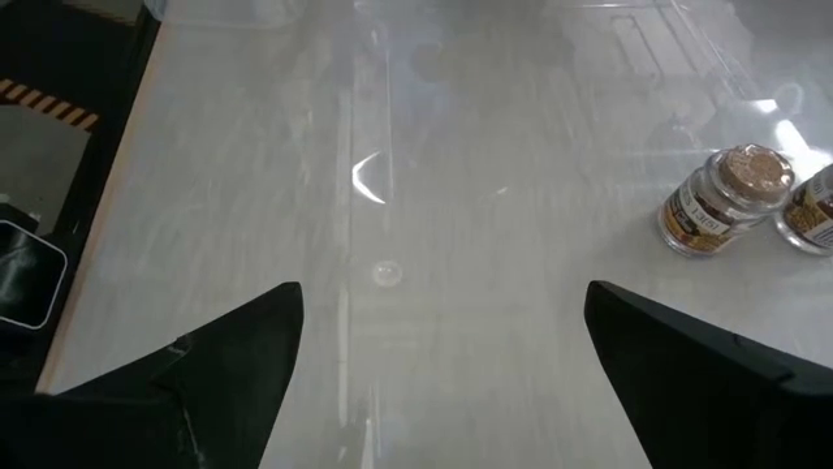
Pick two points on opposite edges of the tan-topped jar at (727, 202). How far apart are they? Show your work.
Physical span ≈ 3.8 cm
Endpoints: (703, 167), (746, 229)
Span in the image = sqrt((746 - 703)^2 + (229 - 167)^2) = 75 px
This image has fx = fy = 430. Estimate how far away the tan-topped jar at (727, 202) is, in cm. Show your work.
Distance = focal length * physical span / span in the image = 430 * 3.8 / 75 = 21.8 cm
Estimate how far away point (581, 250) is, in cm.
24.5
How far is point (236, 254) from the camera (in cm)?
24.0
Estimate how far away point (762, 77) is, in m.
0.325
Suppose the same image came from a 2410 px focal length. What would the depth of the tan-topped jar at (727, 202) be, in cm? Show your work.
Distance = focal length * physical span / span in the image = 2410 * 3.8 / 75 = 122.1 cm
